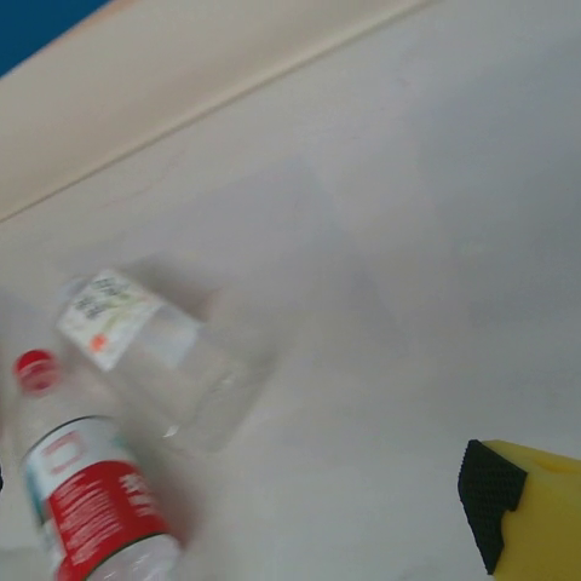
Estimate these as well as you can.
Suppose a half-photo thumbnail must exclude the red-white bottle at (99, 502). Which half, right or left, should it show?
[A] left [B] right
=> [B]
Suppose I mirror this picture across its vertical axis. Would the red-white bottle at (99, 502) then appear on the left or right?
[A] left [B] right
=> [B]
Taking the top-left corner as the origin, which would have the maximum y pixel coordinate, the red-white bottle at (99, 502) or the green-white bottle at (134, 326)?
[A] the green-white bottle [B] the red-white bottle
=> [B]
